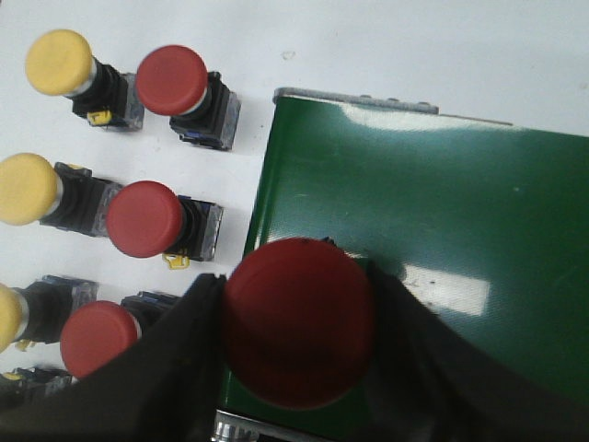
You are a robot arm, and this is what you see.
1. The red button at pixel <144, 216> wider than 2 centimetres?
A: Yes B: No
A
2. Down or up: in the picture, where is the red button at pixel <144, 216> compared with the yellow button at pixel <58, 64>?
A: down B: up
A
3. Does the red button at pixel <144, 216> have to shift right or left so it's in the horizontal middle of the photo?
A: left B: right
B
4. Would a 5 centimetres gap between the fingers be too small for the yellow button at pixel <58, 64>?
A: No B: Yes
A
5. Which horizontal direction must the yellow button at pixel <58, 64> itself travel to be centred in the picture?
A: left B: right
B
